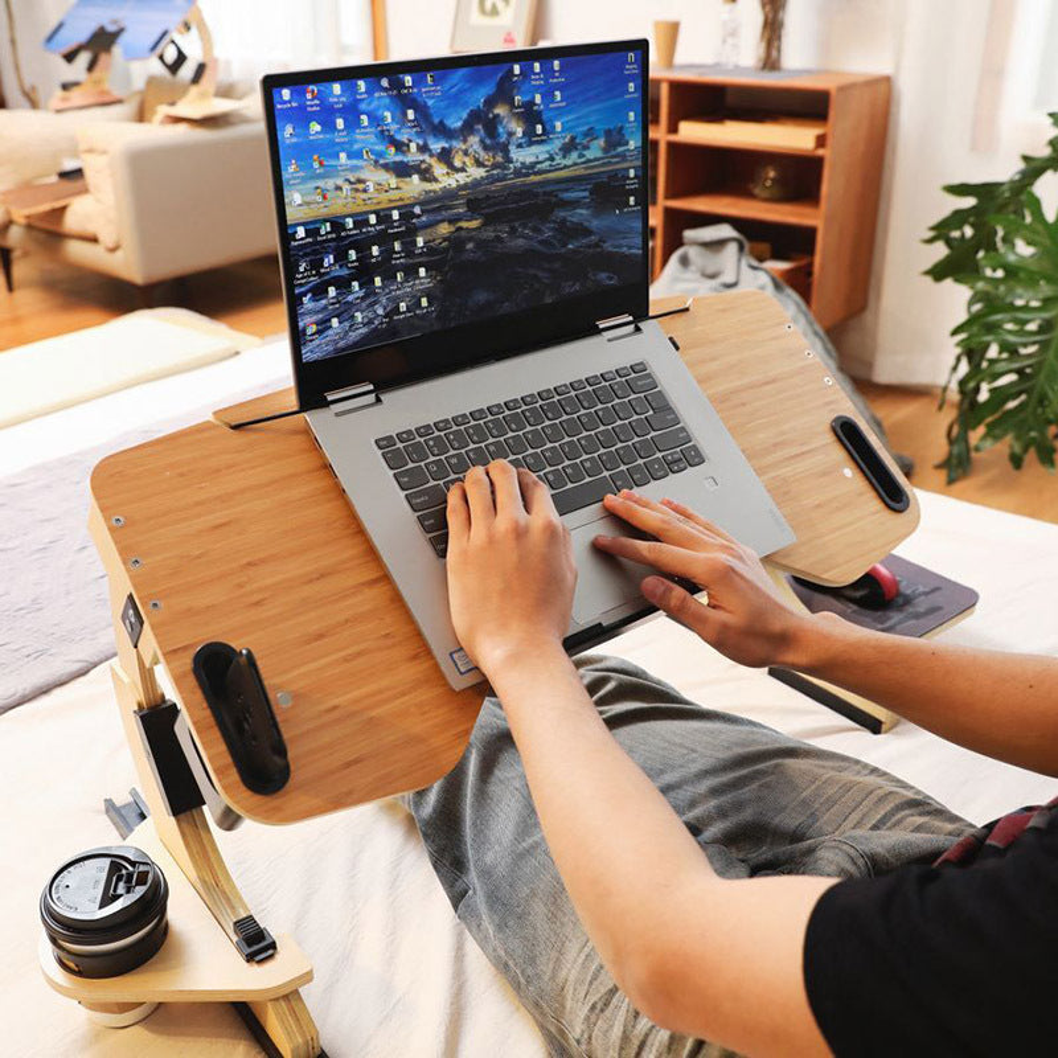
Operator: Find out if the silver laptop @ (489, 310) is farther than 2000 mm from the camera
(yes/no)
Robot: No
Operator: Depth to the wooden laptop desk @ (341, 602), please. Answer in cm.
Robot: ~132.8 cm
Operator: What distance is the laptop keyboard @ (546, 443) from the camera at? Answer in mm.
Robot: ~1418 mm
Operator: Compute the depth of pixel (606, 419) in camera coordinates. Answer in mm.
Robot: ~1455 mm
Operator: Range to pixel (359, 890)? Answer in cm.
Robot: ~160.7 cm
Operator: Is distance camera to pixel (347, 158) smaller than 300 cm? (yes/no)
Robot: Yes
